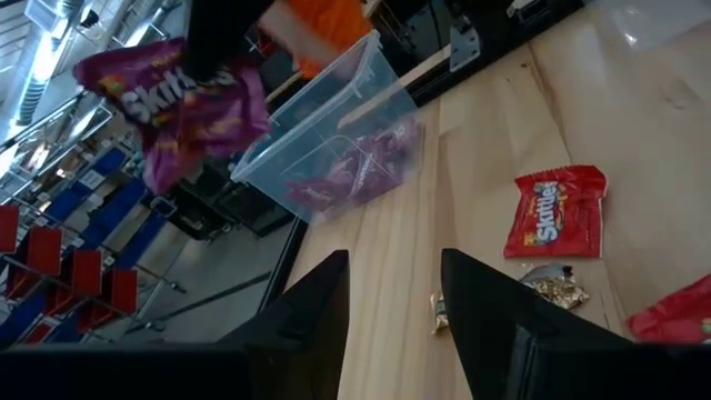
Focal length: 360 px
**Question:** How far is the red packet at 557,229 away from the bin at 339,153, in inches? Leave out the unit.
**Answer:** 10.8

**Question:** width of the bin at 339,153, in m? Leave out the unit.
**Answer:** 0.247

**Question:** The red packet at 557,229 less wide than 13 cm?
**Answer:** yep

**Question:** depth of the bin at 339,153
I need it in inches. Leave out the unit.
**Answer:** 18.2

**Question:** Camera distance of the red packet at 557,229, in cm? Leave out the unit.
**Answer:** 26.6

